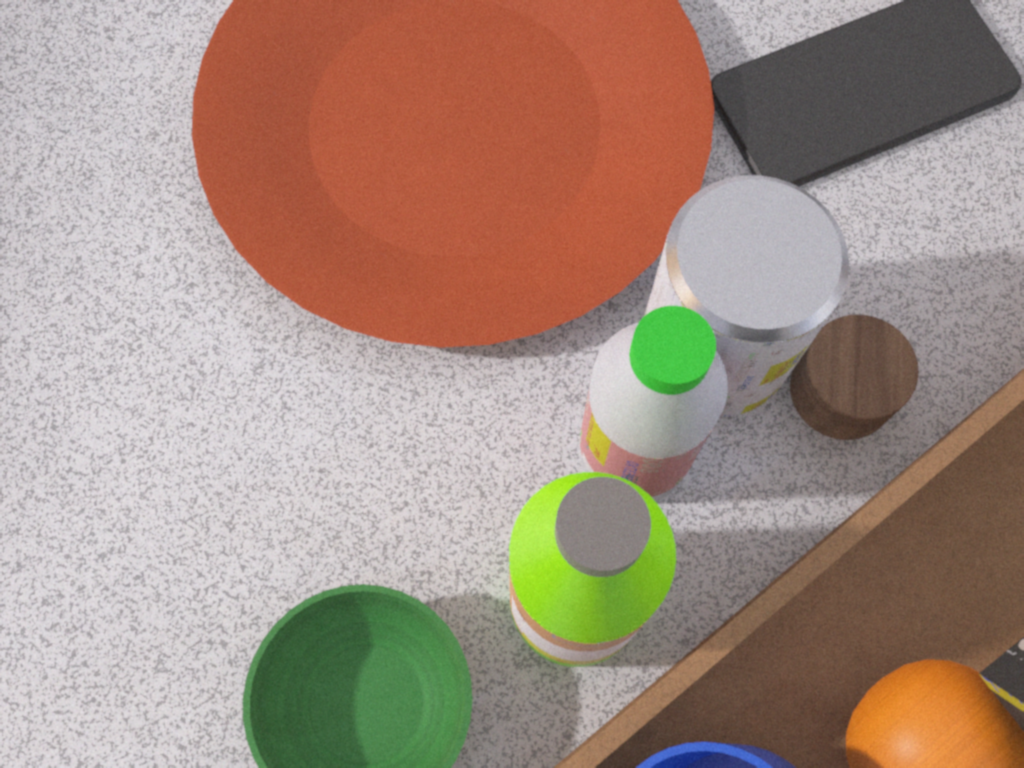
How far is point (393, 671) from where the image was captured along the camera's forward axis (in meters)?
0.513

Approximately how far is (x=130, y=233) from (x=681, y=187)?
0.279m

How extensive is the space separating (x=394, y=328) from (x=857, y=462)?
0.229m

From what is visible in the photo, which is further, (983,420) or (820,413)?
(820,413)

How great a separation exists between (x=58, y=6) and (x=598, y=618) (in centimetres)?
46.4

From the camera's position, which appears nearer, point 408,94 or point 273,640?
point 273,640

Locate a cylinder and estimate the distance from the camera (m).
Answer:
(854, 377), 0.523 m

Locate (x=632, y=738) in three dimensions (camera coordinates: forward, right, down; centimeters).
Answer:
(50.5, 5.3, 15.5)

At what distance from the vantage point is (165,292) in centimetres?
57.6

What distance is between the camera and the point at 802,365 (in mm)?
535

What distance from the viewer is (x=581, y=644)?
0.425 metres

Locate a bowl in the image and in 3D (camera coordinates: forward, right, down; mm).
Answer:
[358, 685], at (511, -68, 134)

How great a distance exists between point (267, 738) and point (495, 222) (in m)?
0.269

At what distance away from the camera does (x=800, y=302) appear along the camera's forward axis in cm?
45.5

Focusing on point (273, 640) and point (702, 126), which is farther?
point (702, 126)

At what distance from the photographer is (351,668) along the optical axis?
0.514 m

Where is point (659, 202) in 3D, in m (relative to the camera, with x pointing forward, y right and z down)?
(0.571, 0.073, -0.090)

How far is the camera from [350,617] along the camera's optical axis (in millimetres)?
509

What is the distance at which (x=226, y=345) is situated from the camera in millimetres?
567
